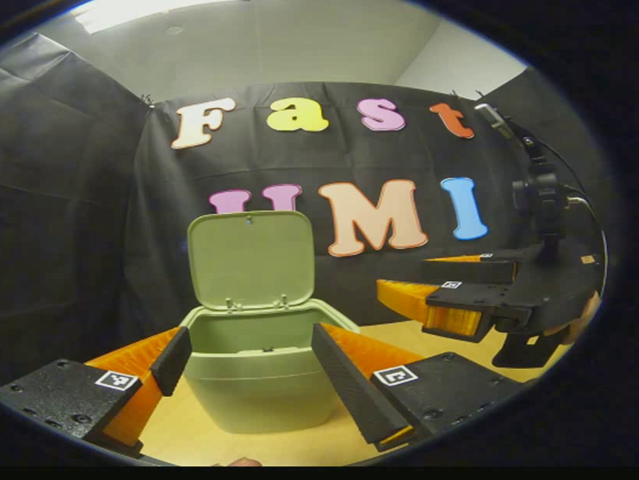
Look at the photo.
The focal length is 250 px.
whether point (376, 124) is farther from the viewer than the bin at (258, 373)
yes

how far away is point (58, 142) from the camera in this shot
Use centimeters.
34.3 centimeters

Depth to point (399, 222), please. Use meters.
0.824 meters

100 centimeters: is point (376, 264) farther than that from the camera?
no

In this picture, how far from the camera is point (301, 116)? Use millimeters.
897 millimeters

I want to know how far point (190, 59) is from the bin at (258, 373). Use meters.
2.053 meters

